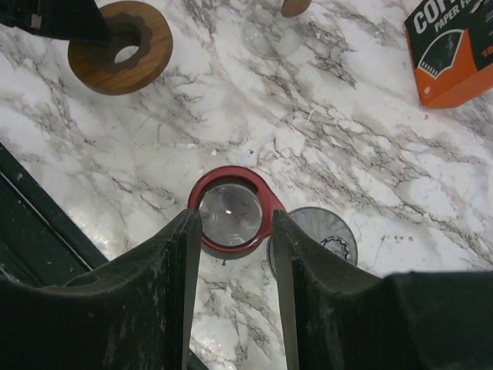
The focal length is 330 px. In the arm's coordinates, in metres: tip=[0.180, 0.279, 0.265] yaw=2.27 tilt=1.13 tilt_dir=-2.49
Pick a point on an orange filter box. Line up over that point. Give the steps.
Orange filter box: at (461, 31)
Where the gripper would land: (230, 236)
Error right in the image ≈ 0.267 m
Error up in the image ≈ 0.232 m
Image right, in the arm's axes = (cos(yaw), sin(yaw)) = (cos(2.27), sin(2.27)) = (-0.644, 0.765)
Image up, in the arm's axes = (-sin(yaw), cos(yaw)) = (-0.765, -0.644)
Move = error right * image right + error up * image up = 0.267 * (-0.644, 0.765) + 0.232 * (-0.765, -0.644) = (-0.349, 0.055) m
New position = tip + move = (0.180, 0.279) + (-0.349, 0.055) = (-0.169, 0.334) m
Length of the move = sqrt((-0.349)^2 + 0.055^2) = 0.353 m
Lined up before the move (within 0.02 m)? 0.353 >= 0.02, so no
